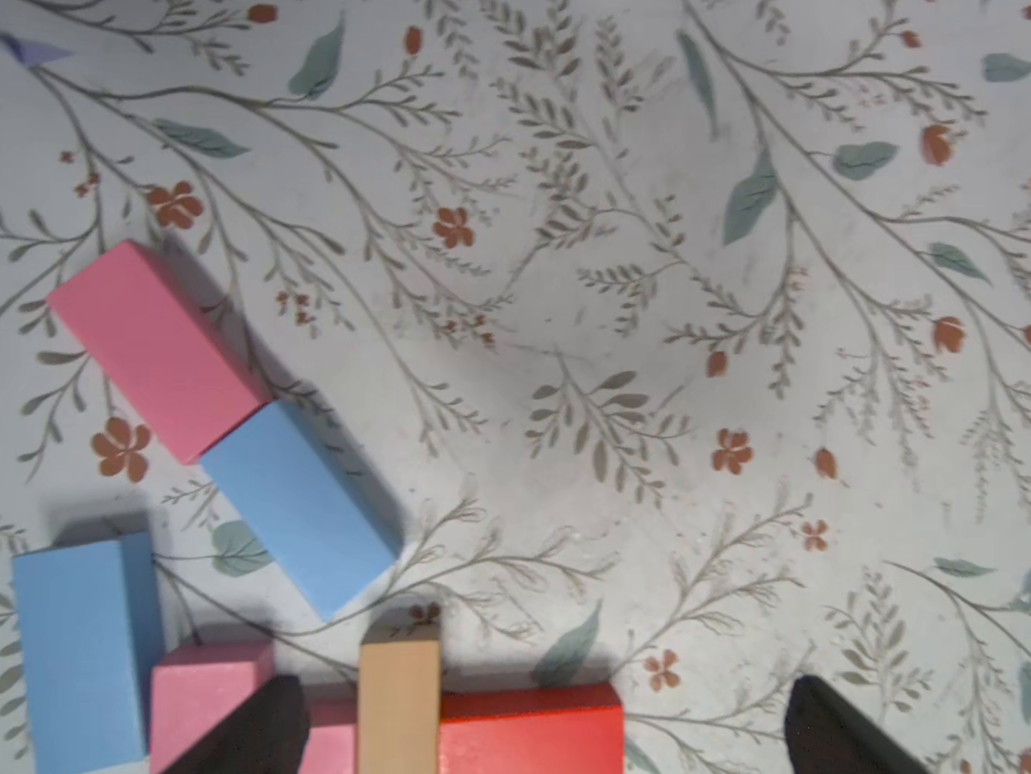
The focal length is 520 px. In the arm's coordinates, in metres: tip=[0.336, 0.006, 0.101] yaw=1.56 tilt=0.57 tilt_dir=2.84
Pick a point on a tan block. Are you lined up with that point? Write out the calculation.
Tan block: pixel (397, 746)
Spot straight below the gripper: (498, 582)
Offset right in the picture ≈ -0.033 m
Offset up in the picture ≈ -0.042 m
Picture right, in the arm's axes = (cos(yaw), sin(yaw)) = (cos(1.56), sin(1.56)) = (0.011, 1.000)
Picture up, in the arm's axes = (-sin(yaw), cos(yaw)) = (-1.000, 0.011)
Move = offset right * picture right + offset up * picture up = -0.033 * (0.011, 1.000) + (-0.042) * (-1.000, 0.011) = (0.042, -0.033) m
Goal = tip + move = (0.336, 0.006) + (0.042, -0.033) = (0.378, -0.027) m
Distance to move = sqrt(0.042^2 + (-0.033)^2) = 0.053 m
Lined up (within 0.02 m)? 0.053 >= 0.02, so no
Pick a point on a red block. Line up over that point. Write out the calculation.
Red block: pixel (532, 749)
Spot straight below the gripper: (498, 582)
Offset right in the picture ≈ 0.010 m
Offset up in the picture ≈ -0.047 m
Picture right, in the arm's axes = (cos(yaw), sin(yaw)) = (cos(1.56), sin(1.56)) = (0.011, 1.000)
Picture up, in the arm's axes = (-sin(yaw), cos(yaw)) = (-1.000, 0.011)
Move = offset right * picture right + offset up * picture up = 0.010 * (0.011, 1.000) + (-0.047) * (-1.000, 0.011) = (0.047, 0.009) m
Goal = tip + move = (0.336, 0.006) + (0.047, 0.009) = (0.383, 0.015) m
Distance to move = sqrt(0.047^2 + 0.009^2) = 0.048 m
Lined up already (within 0.02 m)? 0.048 >= 0.02, so no
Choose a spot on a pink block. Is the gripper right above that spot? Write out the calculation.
Pink block: pixel (204, 690)
Spot straight below the gripper: (498, 582)
Offset right in the picture ≈ -0.088 m
Offset up in the picture ≈ -0.023 m
Picture right, in the arm's axes = (cos(yaw), sin(yaw)) = (cos(1.56), sin(1.56)) = (0.011, 1.000)
Picture up, in the arm's axes = (-sin(yaw), cos(yaw)) = (-1.000, 0.011)
Move = offset right * picture right + offset up * picture up = -0.088 * (0.011, 1.000) + (-0.023) * (-1.000, 0.011) = (0.022, -0.088) m
Goal = tip + move = (0.336, 0.006) + (0.022, -0.088) = (0.358, -0.082) m
Distance to move = sqrt(0.022^2 + (-0.088)^2) = 0.091 m
Lined up (within 0.02 m)? 0.091 >= 0.02, so no
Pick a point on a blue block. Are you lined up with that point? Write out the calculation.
Blue block: pixel (85, 655)
Spot straight below the gripper: (498, 582)
Offset right in the picture ≈ -0.119 m
Offset up in the picture ≈ -0.012 m
Picture right, in the arm's axes = (cos(yaw), sin(yaw)) = (cos(1.56), sin(1.56)) = (0.011, 1.000)
Picture up, in the arm's axes = (-sin(yaw), cos(yaw)) = (-1.000, 0.011)
Move = offset right * picture right + offset up * picture up = -0.119 * (0.011, 1.000) + (-0.012) * (-1.000, 0.011) = (0.011, -0.119) m
Goal = tip + move = (0.336, 0.006) + (0.011, -0.119) = (0.347, -0.113) m
Distance to move = sqrt(0.011^2 + (-0.119)^2) = 0.120 m
Lined up (within 0.02 m)? 0.120 >= 0.02, so no
